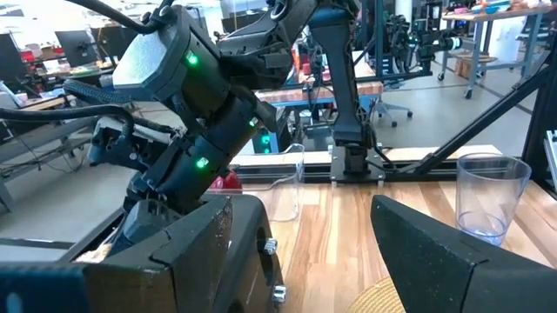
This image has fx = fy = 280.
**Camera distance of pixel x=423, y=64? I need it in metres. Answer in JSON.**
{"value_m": 1.70}

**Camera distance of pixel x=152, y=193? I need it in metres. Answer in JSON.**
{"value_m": 0.26}

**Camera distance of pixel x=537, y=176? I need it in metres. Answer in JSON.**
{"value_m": 0.59}

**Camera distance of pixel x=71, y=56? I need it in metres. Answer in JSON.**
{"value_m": 3.88}

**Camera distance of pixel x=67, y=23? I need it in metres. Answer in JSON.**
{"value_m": 4.15}

